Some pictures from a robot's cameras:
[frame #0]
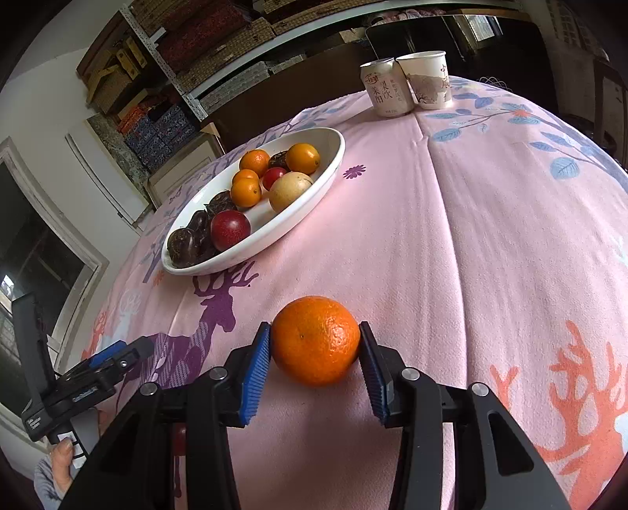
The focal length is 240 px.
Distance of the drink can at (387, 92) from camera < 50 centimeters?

Yep

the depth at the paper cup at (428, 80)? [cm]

22.2

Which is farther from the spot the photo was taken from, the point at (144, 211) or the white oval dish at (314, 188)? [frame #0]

point at (144, 211)

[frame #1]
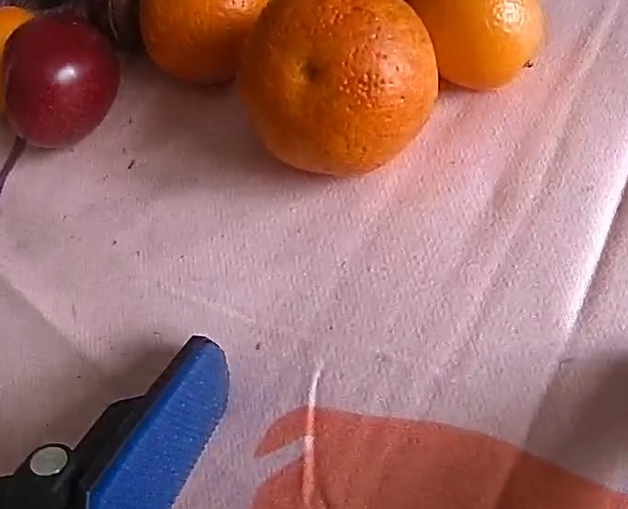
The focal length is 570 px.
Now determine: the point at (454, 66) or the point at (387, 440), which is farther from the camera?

point at (454, 66)

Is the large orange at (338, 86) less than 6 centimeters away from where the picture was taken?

Nope

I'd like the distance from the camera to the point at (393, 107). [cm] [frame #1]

11.5

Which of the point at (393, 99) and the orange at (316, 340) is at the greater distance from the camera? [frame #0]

point at (393, 99)

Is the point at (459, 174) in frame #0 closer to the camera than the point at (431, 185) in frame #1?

Nope

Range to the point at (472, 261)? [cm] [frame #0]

11.9

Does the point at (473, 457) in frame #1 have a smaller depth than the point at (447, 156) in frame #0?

Yep

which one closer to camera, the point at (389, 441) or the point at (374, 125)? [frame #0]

point at (389, 441)

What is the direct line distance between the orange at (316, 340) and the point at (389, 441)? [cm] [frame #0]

6.0

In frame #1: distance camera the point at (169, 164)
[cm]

15.7

